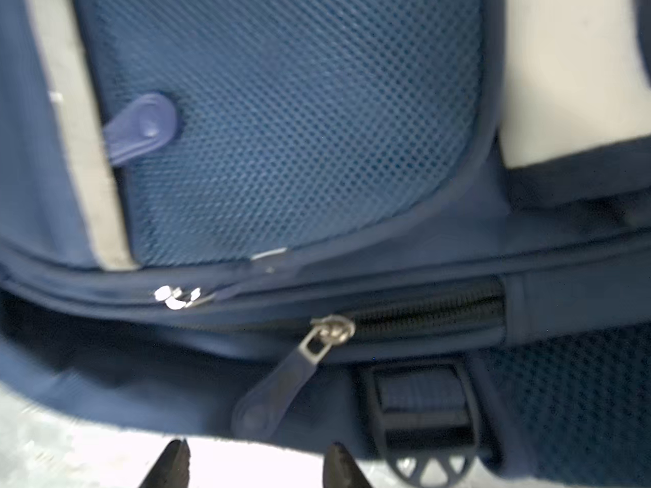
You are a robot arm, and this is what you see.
* **farthest of the surface at (330, 34) and the surface at (234, 458):** the surface at (234, 458)
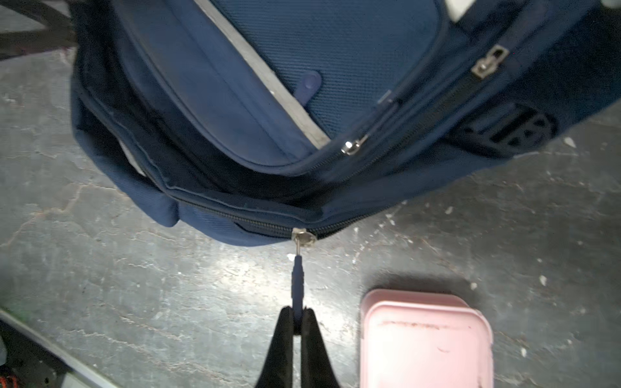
* **farthest of the surface at (477, 39) and the surface at (116, 305):** the surface at (116, 305)
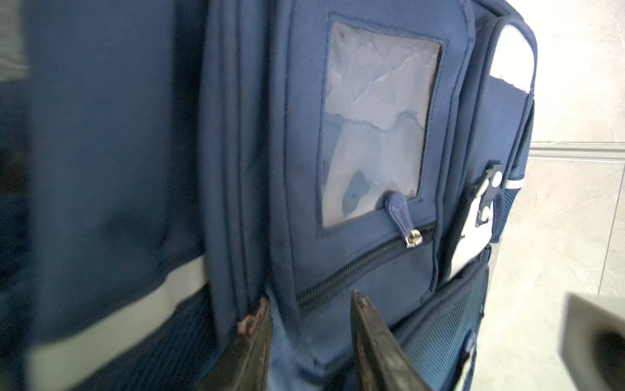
* **farthest of the surface at (220, 34) and the surface at (518, 133):** the surface at (518, 133)
